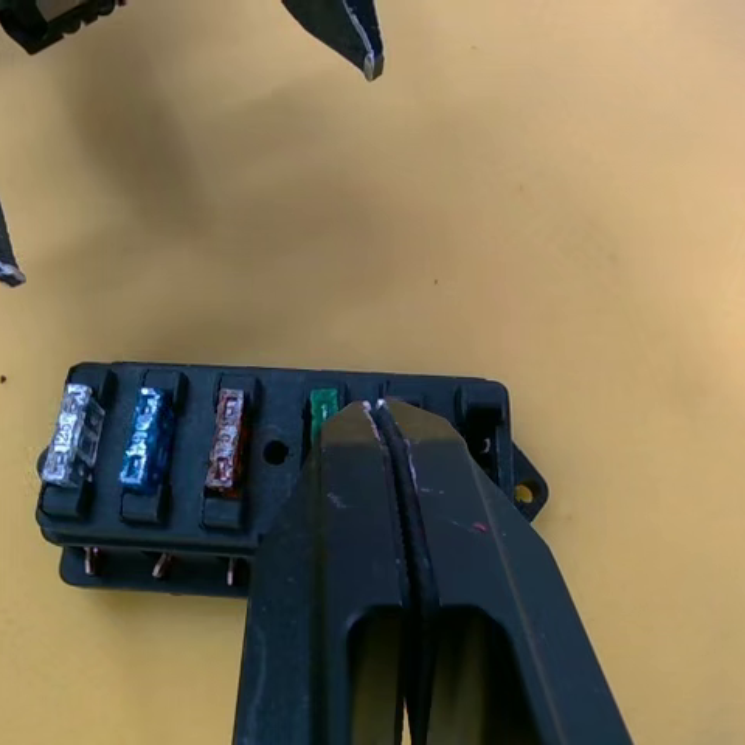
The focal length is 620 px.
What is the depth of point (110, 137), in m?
0.178
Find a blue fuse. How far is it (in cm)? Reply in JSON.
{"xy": [151, 441], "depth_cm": 12.0}
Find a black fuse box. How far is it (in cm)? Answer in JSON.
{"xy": [163, 542], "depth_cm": 11.8}
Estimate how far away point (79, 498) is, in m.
0.118
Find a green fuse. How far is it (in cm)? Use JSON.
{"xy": [323, 399], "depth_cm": 12.6}
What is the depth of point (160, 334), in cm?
15.6
